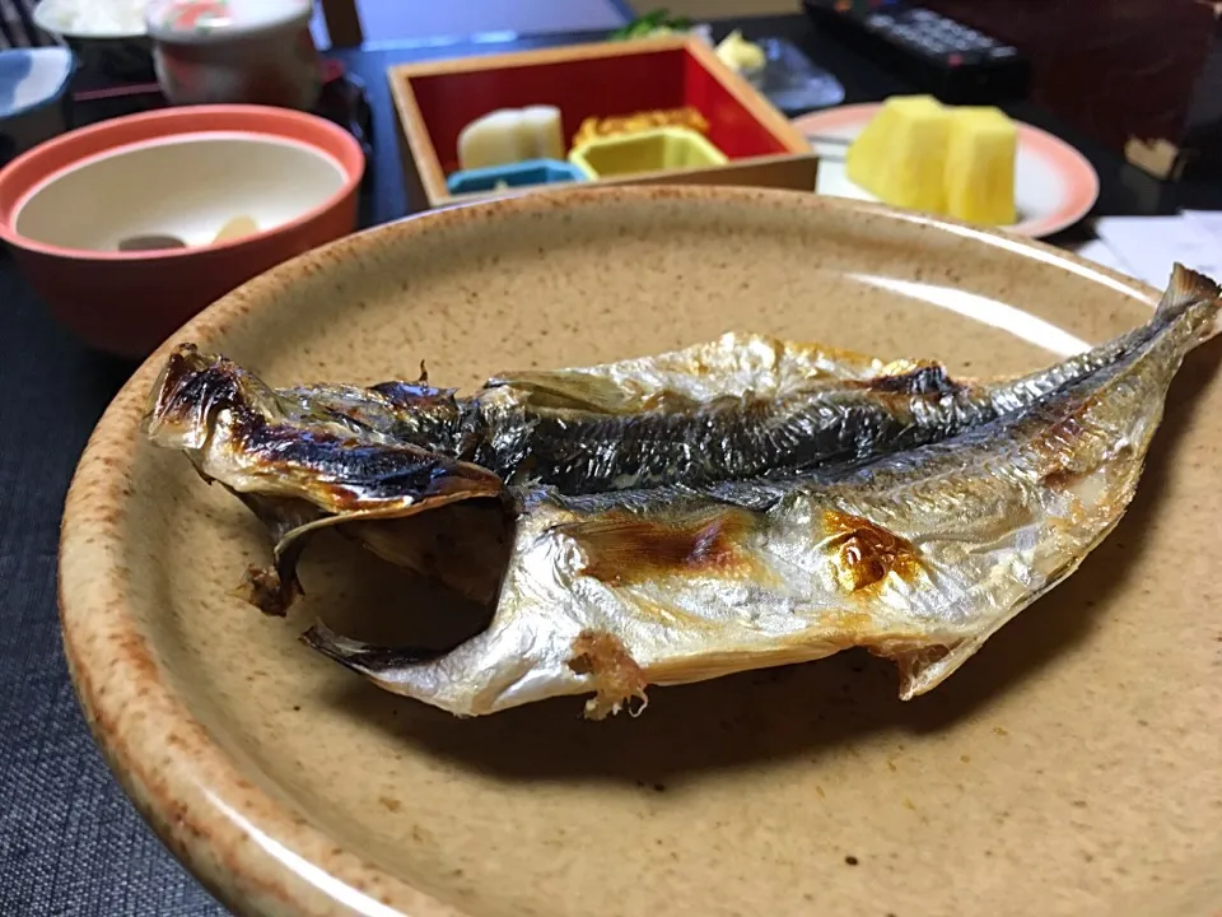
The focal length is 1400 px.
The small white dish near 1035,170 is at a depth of 0.614 metres.
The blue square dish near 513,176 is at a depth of 0.562 metres.
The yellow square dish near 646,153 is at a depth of 0.598 metres.
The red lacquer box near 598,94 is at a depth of 0.640 metres.
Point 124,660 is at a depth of 0.321 metres.
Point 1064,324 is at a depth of 0.428 metres.
